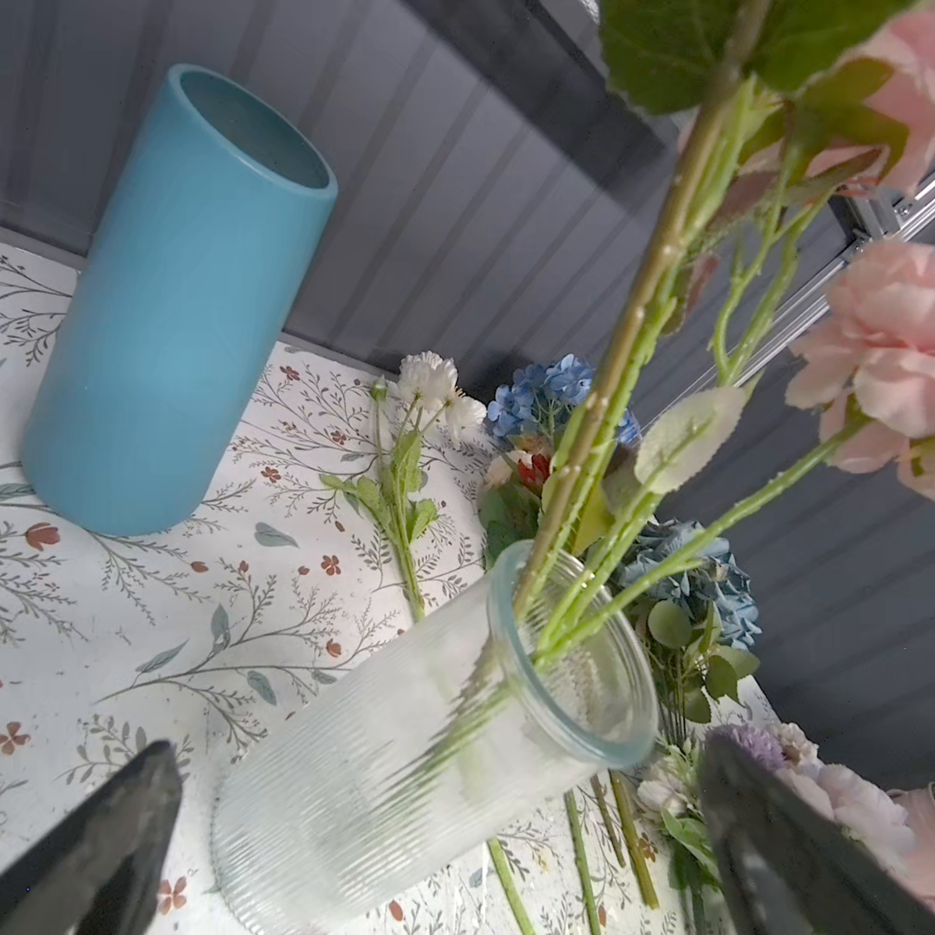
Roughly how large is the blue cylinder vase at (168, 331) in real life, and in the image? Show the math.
Real span ≈ 22.0 cm
Edges: (87, 528), (263, 102)
Span in pixels = √((263 − 87)² + (528 − 102)²) = 461 px
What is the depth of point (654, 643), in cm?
51.8
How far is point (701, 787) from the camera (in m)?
0.09
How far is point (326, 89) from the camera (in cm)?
41.5
